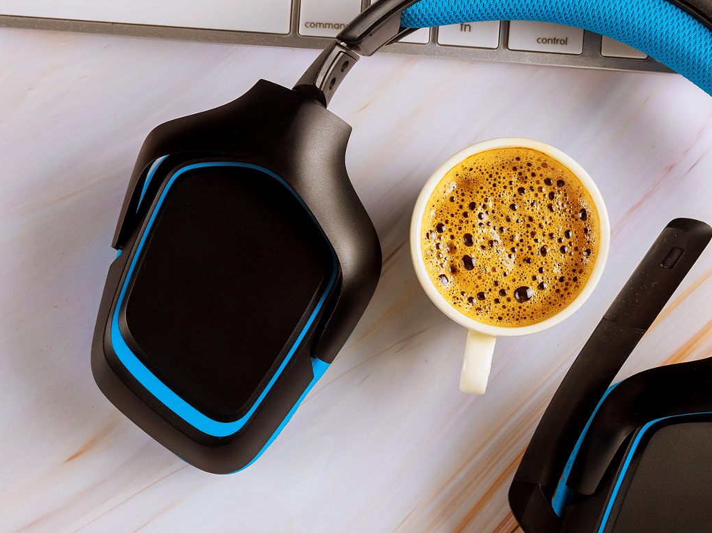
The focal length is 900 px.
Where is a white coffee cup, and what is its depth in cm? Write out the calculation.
Location: (481, 327)
Endpoints: (461, 387), (537, 143)
Size in pixels = sqrt((537 - 461)^2 + (387 - 143)^2) = 256 px
True size ≈ 8.3 cm
Distance from the camera = focal length * true size / size in pixels = 900 * 8.3 / 256 = 29.2 cm
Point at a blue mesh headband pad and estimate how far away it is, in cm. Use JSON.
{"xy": [618, 17], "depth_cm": 28.1}
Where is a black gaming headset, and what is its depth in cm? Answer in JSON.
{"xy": [601, 456], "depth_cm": 29.2}
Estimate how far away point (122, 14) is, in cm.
31.3
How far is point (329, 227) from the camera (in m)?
0.279
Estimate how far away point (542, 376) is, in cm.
32.9
